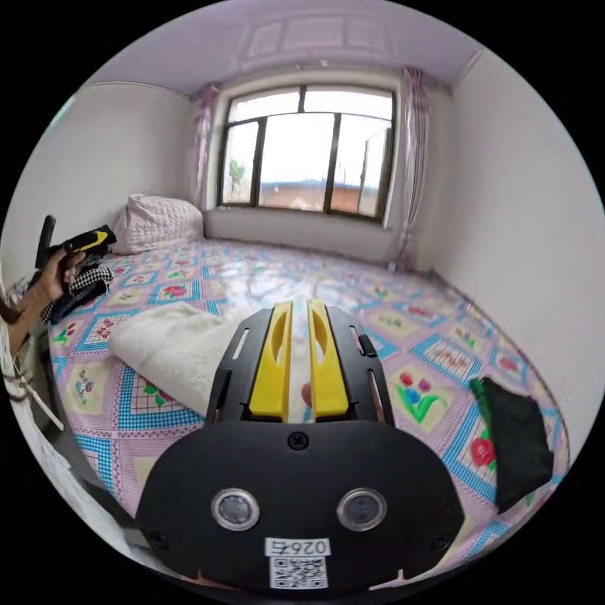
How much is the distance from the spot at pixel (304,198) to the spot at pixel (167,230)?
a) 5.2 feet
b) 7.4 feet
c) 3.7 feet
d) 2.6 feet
a
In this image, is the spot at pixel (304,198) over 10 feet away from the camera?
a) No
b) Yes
a
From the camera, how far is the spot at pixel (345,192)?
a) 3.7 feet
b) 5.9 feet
b
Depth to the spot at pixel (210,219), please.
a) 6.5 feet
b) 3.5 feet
a
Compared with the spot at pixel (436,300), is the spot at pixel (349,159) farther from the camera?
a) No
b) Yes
b
